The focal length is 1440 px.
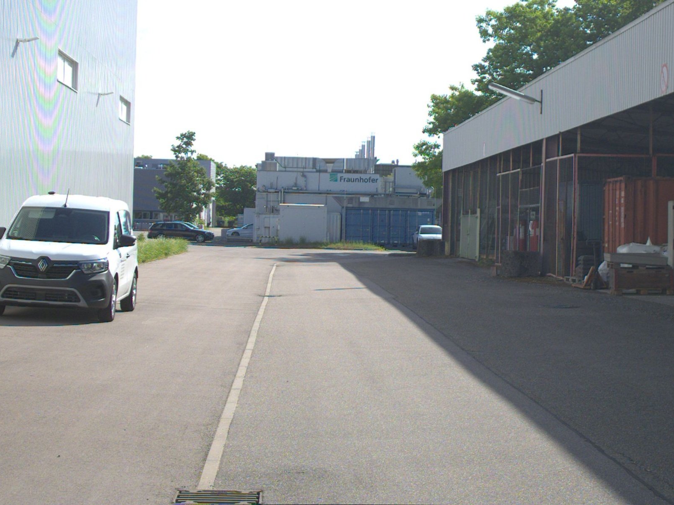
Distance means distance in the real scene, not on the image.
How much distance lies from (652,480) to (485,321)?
44.4ft

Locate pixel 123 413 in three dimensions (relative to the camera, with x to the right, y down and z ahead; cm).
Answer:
(-170, 128, 1148)

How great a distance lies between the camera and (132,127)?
6069 cm

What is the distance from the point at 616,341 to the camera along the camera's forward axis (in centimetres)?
1850

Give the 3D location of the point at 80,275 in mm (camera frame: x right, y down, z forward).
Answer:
(-3560, 311, 19993)

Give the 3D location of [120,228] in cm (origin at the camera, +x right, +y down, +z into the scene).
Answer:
(-317, -35, 2107)

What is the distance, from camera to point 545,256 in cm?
3983

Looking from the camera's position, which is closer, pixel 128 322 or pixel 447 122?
pixel 128 322

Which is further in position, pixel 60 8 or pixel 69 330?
pixel 60 8

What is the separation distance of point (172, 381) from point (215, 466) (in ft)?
14.8

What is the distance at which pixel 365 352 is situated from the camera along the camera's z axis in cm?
1714

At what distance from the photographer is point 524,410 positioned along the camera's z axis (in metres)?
11.8

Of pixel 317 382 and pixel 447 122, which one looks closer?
pixel 317 382

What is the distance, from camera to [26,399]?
12.0 metres

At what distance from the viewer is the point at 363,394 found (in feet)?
43.0

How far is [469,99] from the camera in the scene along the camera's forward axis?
7316 centimetres

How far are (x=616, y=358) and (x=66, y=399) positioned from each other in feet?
22.1

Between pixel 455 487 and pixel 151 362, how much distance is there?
7421mm

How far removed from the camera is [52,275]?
19996 millimetres

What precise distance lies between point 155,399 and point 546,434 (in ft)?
12.0

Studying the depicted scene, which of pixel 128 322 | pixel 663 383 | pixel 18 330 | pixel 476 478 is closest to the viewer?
pixel 476 478

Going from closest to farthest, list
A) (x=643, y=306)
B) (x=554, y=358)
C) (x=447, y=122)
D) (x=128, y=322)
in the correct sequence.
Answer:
(x=554, y=358) < (x=128, y=322) < (x=643, y=306) < (x=447, y=122)

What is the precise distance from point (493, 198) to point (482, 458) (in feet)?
155
